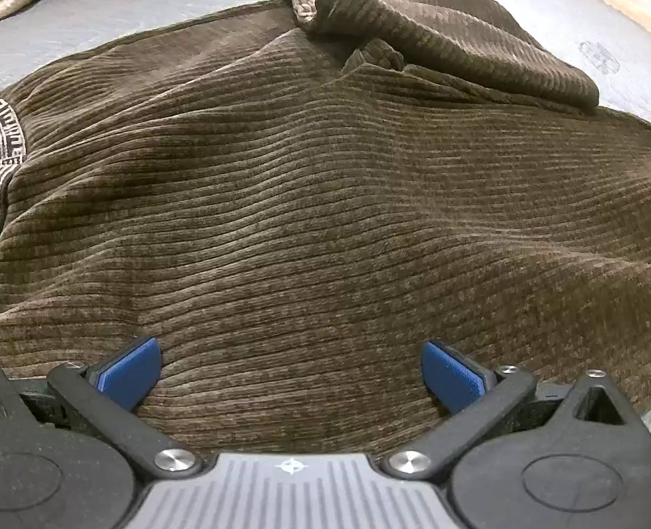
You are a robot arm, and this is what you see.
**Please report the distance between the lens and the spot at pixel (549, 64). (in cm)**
About 22.8cm from the camera.

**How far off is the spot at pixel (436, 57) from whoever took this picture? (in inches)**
Roughly 8.4in from the viewpoint.

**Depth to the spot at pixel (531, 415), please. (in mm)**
Depth: 85mm.

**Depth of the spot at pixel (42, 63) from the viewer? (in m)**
That's 0.358m.

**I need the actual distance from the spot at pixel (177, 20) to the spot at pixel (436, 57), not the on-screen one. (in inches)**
It's about 14.6in.

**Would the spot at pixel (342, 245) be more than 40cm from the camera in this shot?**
No.

